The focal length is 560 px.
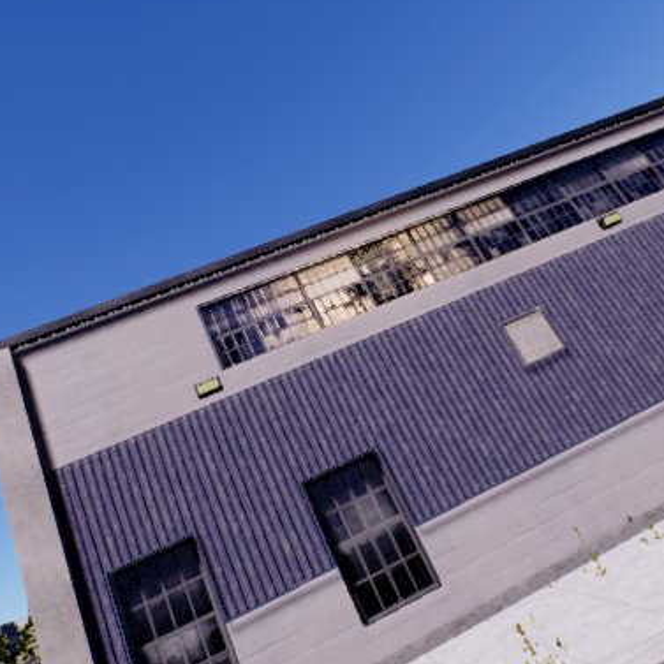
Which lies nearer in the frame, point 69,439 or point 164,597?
point 164,597

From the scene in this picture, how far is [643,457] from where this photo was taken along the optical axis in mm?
10819

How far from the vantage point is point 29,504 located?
370 inches

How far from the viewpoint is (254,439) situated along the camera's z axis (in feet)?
33.9

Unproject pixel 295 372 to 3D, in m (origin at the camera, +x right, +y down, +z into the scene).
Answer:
(-0.74, 0.77, 10.86)

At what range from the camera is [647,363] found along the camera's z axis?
1155 cm

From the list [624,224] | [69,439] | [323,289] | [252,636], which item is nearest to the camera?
[252,636]

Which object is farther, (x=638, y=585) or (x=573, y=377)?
(x=573, y=377)

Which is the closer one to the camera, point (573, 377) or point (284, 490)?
point (284, 490)

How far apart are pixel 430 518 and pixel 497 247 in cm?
598

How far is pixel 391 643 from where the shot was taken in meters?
9.30

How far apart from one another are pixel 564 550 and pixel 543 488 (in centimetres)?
104

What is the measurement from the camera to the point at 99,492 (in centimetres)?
975

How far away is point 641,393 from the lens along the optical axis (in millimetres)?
11300

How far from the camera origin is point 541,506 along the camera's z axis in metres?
10.3

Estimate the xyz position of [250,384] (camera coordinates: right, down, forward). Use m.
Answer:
(-1.57, 1.00, 10.70)

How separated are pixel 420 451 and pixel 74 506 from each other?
20.2ft

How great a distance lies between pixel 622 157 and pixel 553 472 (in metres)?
8.02

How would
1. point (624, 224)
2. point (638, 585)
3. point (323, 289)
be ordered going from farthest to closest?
point (624, 224)
point (323, 289)
point (638, 585)

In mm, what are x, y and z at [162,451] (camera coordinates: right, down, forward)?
(-3071, 2151, 10098)

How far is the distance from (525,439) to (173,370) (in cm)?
676

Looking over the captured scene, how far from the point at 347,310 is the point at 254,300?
76.1 inches

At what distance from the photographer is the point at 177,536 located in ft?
31.5
